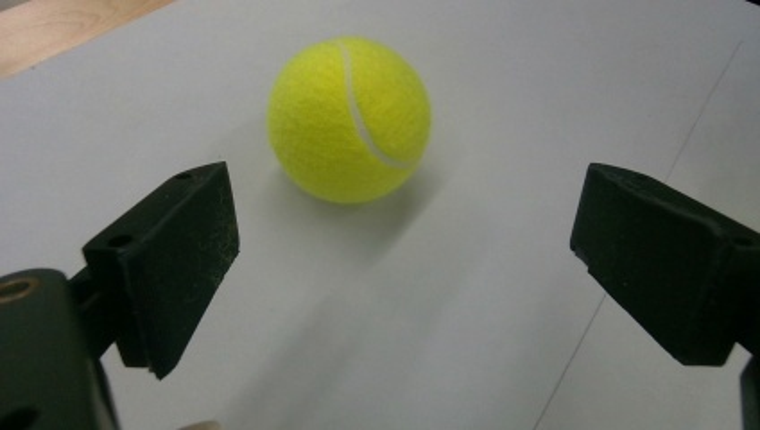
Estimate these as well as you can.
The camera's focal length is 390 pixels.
The width of the yellow-green tennis ball is 6.0 centimetres.
The yellow-green tennis ball has a depth from the camera of 12.9 centimetres.
